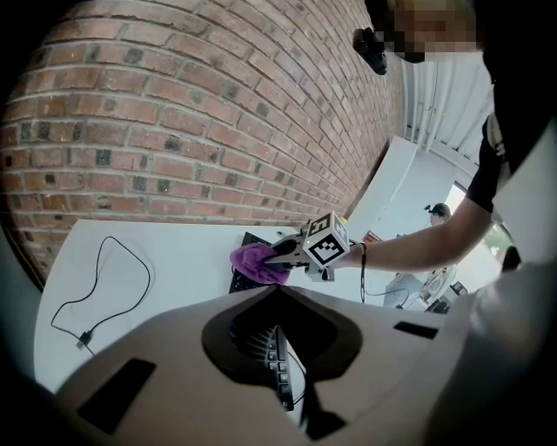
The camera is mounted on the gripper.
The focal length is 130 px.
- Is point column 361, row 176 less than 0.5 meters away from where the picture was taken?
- no
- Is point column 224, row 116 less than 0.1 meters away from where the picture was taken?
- no
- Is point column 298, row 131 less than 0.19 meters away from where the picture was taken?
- no
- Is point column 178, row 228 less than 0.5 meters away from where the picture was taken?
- yes
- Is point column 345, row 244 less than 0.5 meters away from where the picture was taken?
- yes
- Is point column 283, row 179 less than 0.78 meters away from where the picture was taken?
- yes
